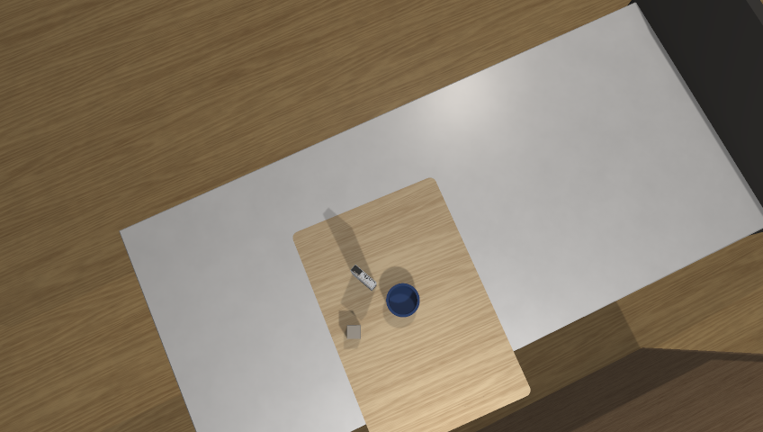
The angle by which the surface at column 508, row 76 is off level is 0°.
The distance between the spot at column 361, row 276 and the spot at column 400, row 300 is 10.3 centimeters.
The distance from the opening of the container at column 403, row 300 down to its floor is 1.9 centimeters.
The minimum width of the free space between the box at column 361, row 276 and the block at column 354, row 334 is 6.4 centimeters.
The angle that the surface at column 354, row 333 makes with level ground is 1°.
